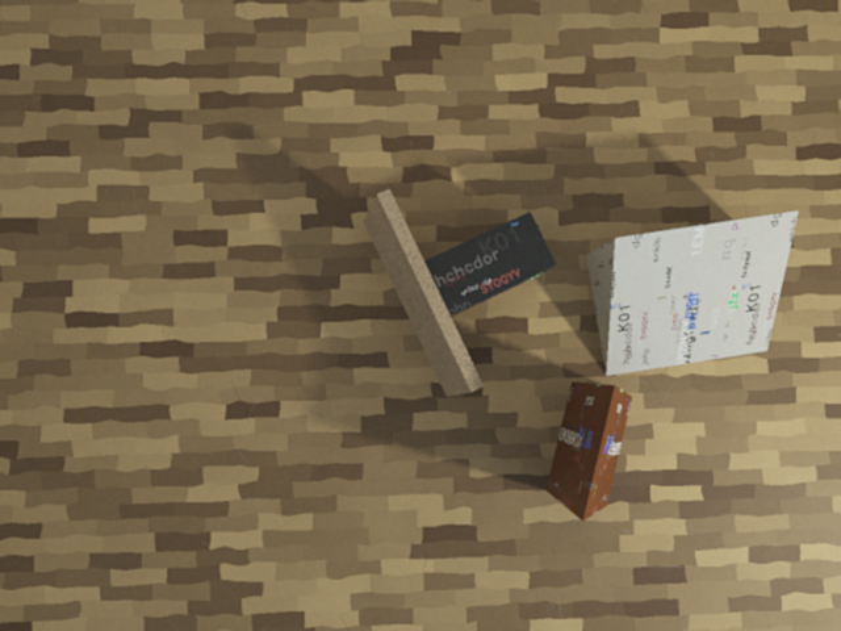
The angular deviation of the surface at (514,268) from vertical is 90°.
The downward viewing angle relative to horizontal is 86°.
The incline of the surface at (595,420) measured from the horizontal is 90°.
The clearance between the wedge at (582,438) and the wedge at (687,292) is 12 mm.
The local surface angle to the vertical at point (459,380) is 13°.
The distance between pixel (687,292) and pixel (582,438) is 148 mm.
